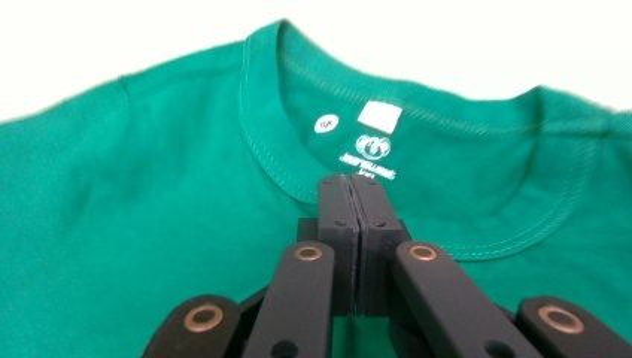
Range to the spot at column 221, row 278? Estimated at 12 cm.
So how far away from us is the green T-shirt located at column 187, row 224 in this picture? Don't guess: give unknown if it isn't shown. The camera is 14 cm from the green T-shirt located at column 187, row 224.
